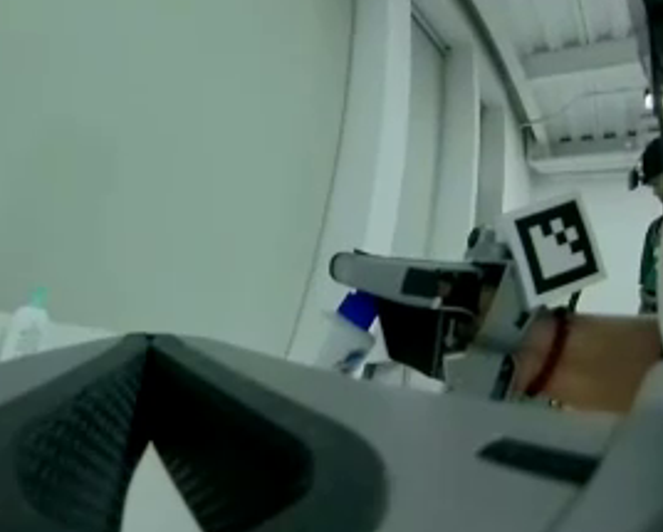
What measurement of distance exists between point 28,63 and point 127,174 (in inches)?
13.70

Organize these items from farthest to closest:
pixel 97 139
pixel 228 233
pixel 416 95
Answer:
pixel 416 95, pixel 228 233, pixel 97 139

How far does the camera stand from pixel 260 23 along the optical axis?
3.368 ft

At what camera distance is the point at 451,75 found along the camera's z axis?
7.545 feet

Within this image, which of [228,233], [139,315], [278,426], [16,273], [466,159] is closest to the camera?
[278,426]

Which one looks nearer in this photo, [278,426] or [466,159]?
[278,426]

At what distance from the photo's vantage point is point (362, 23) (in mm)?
1436

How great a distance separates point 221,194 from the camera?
1.00m

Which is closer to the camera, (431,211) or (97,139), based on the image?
(97,139)

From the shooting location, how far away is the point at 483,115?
301.5 cm

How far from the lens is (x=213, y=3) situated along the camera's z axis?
0.86 metres

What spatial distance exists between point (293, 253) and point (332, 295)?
19.9cm

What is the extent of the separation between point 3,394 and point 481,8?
8.823 ft

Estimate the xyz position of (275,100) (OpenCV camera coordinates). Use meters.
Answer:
(-0.148, -0.517, 1.124)

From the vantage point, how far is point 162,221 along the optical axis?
2.827 ft

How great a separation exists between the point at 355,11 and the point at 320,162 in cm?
73.8

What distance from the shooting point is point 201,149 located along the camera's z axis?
919 millimetres

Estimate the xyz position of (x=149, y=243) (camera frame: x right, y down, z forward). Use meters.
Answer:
(-0.428, -0.038, 0.845)

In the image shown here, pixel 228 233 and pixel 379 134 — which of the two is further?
pixel 379 134

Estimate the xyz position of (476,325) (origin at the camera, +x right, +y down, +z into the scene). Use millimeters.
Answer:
(105, 44, 300)

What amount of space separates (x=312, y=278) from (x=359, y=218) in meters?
0.26

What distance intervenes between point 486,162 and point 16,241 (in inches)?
121.85

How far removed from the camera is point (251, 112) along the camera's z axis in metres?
1.05
